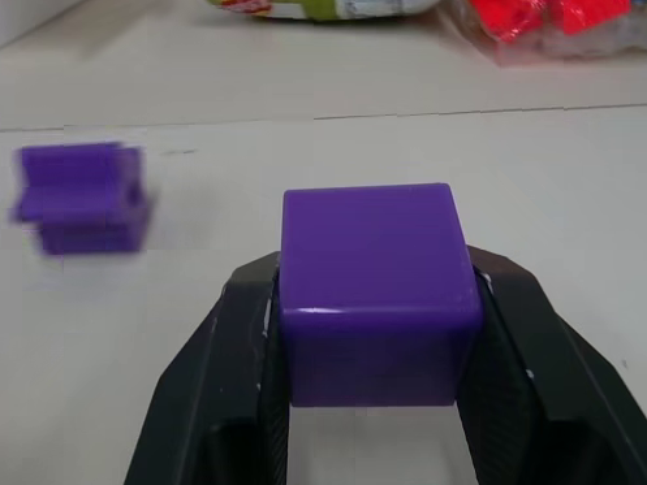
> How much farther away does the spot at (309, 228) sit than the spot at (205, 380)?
0.8 in
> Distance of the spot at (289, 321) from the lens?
2.8 in
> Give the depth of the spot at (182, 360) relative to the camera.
2.5 in
